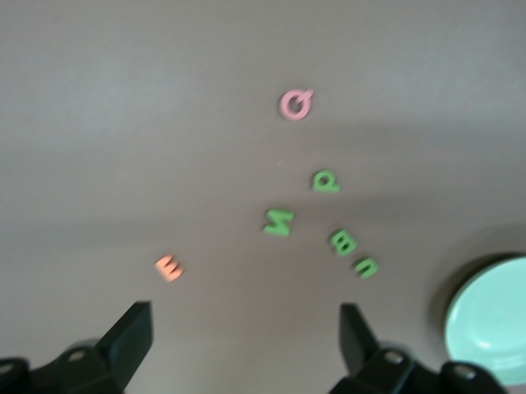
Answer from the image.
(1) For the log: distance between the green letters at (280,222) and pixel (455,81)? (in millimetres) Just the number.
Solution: 265
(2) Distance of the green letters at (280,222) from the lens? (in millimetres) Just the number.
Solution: 402
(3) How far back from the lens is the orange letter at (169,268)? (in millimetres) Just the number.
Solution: 415
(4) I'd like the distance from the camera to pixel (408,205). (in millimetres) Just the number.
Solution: 407
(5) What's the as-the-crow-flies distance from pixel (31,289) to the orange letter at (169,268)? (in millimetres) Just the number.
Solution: 194
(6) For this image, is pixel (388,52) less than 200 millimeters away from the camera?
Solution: No.
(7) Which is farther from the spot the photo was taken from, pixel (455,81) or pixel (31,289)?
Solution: pixel (31,289)
